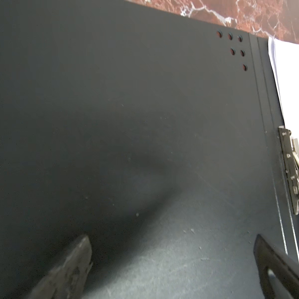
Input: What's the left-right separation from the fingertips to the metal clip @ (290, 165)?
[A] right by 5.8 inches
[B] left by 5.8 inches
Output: A
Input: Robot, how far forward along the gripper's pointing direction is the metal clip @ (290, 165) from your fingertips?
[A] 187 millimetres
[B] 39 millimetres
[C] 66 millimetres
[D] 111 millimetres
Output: D
